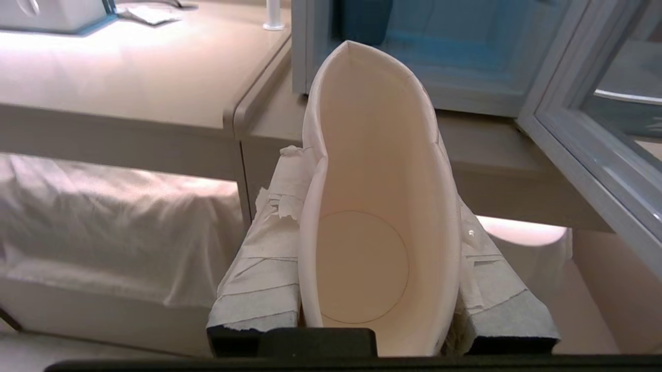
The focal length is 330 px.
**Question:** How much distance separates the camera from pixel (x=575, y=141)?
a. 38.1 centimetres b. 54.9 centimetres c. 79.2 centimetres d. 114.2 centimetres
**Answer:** a

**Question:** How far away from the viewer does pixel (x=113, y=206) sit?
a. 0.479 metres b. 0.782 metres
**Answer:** b

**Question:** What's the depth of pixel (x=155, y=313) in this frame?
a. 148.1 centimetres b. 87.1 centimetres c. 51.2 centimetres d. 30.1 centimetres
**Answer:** b

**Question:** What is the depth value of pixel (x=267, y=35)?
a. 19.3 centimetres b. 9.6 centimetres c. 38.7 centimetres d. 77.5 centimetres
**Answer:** d

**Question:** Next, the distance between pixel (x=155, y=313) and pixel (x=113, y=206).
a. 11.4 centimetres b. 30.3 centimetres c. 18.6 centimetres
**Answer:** b

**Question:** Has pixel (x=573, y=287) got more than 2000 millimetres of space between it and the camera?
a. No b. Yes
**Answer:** a

